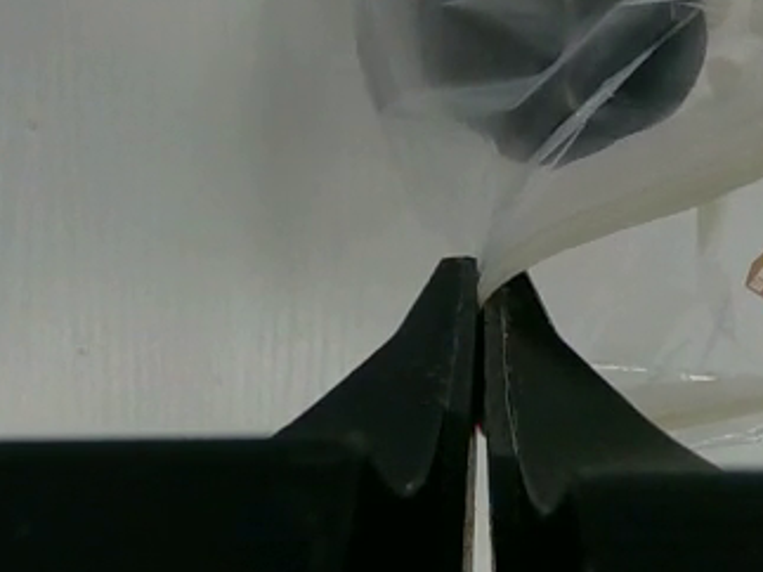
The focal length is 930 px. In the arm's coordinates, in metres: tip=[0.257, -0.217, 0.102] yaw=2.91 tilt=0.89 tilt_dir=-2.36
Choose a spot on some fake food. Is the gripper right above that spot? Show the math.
Fake food: at (544, 34)
Where the gripper would land: (283, 197)
Error right in the image ≈ 0.058 m
Error up in the image ≈ 0.038 m
Image right, in the arm's axes = (cos(yaw), sin(yaw)) = (cos(2.91), sin(2.91)) = (-0.973, 0.230)
Image up, in the arm's axes = (-sin(yaw), cos(yaw)) = (-0.230, -0.973)
Move = error right × image right + error up × image up = 0.058 × (-0.973, 0.230) + 0.038 × (-0.230, -0.973) = (-0.065, -0.024) m
New position = tip + move = (0.257, -0.217) + (-0.065, -0.024) = (0.192, -0.241) m
Length of the move = √((-0.065)² + (-0.024)²) = 0.069 m
Lined up (within 0.02 m)? 0.069 ≥ 0.02, so no
